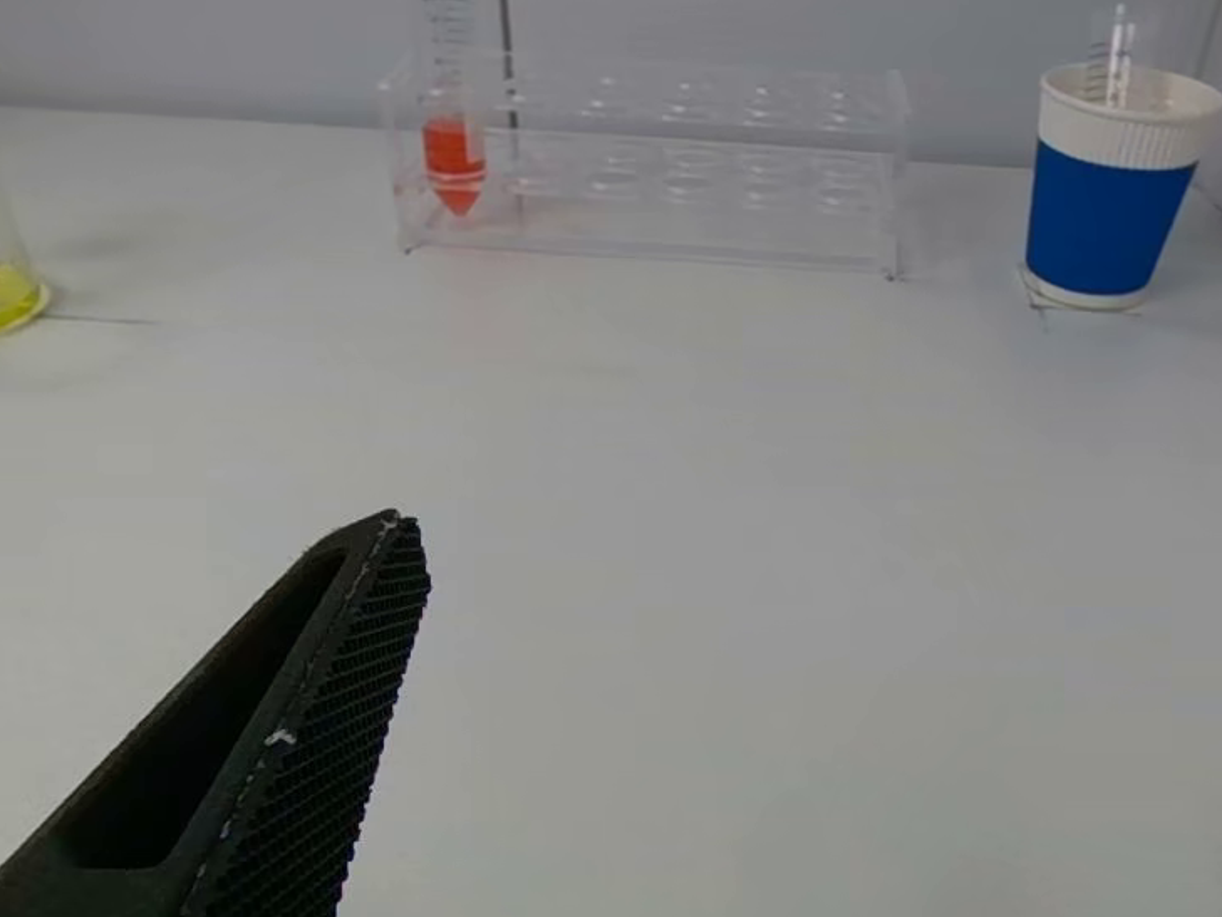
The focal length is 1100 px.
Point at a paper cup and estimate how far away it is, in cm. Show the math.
Position in the image: (1118, 153)
Opposite edges: (1035, 181), (1182, 195)
Apparent size = √((1182 - 1035)² + (195 - 181)²) = 148 px
Physical size ≈ 6.2 cm
Depth = focal length × physical size / apparent size = 1100 × 6.2 / 148 = 46.1 cm
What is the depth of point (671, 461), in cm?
38.5
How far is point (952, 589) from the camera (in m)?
0.34
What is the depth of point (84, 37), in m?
0.64
